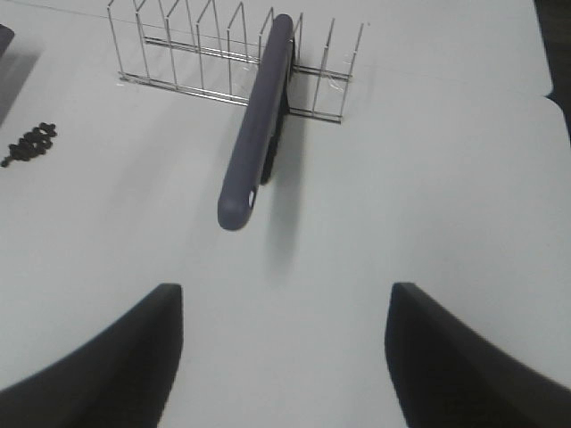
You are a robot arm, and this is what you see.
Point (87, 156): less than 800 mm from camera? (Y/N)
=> Y
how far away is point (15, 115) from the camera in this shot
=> ~545 mm
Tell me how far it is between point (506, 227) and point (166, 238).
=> ~377 mm
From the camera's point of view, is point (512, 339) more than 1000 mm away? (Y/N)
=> N
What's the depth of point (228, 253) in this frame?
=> ~470 mm
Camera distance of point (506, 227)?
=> ~509 mm
